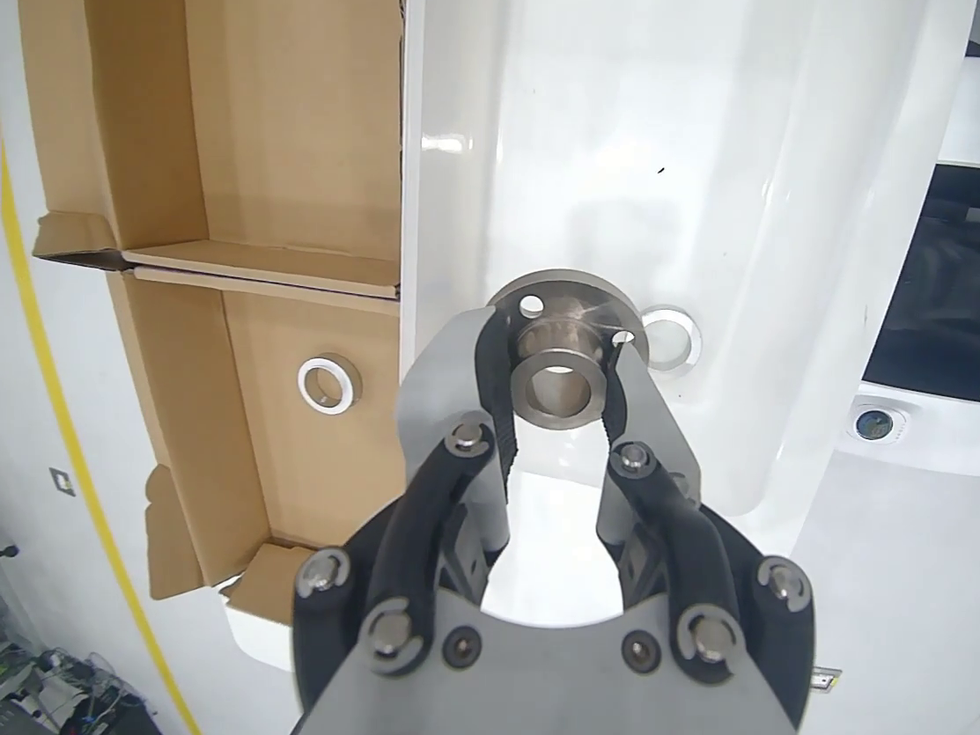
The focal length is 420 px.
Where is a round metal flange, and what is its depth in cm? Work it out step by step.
Location: (565, 319)
Endpoints: (557, 269), (591, 421)
Span in the image = √((591 - 557)² + (421 - 269)²) = 156 px
True span ≈ 5.0 cm
Distance from the camera = focal length × true span / span in the image = 420 × 5.0 / 156 = 13.5 cm
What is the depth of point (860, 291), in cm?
17.5
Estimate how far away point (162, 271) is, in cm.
26.9
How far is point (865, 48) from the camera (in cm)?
21.6
